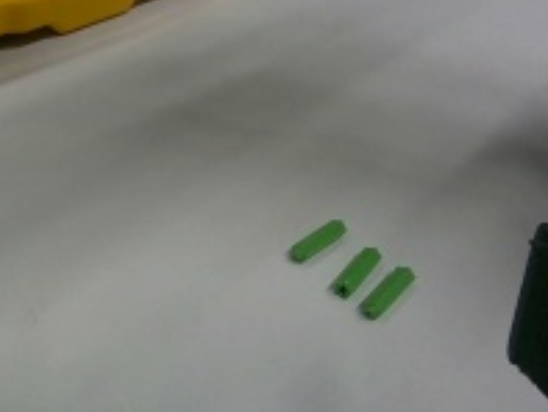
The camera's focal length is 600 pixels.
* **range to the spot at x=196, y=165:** 9.5 inches.
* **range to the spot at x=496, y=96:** 13.6 inches.
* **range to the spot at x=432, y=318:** 8.2 inches.
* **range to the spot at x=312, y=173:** 10.0 inches.
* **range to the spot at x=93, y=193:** 8.4 inches.
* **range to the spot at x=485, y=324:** 8.3 inches.
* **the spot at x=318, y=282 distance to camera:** 8.1 inches.
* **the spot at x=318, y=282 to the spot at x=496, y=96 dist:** 7.5 inches.
